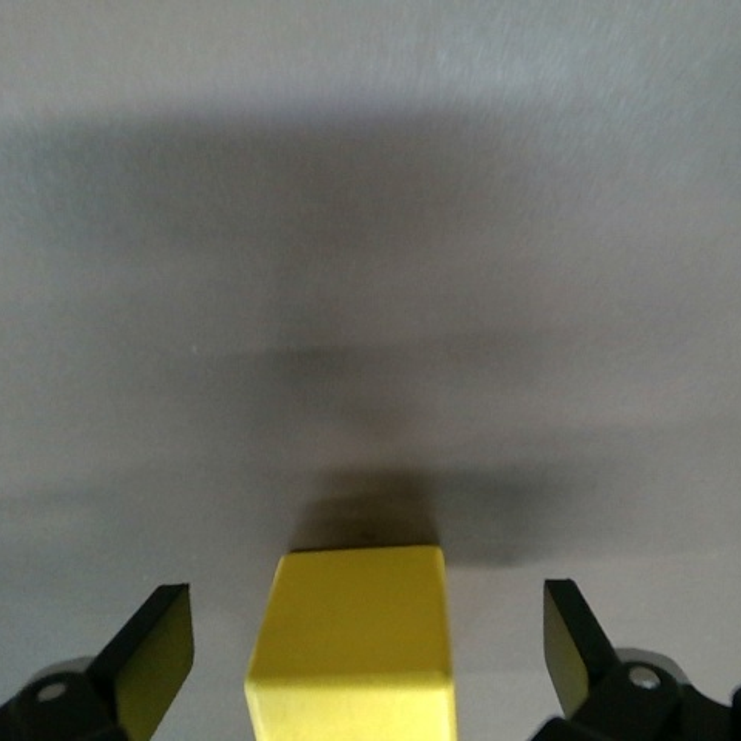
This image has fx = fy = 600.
Input: Which horizontal and vertical shift centers the end effector on the yellow block?
Output: Left by 0.003 meters, down by 0.006 meters.
